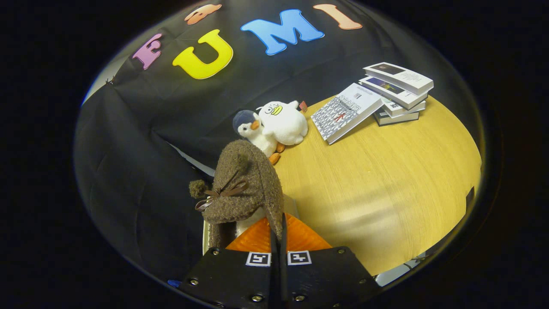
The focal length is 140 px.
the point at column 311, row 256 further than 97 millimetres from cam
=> No
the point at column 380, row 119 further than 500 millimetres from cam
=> No
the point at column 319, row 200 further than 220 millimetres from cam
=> Yes
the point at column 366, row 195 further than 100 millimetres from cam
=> Yes
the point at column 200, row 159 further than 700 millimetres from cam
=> Yes
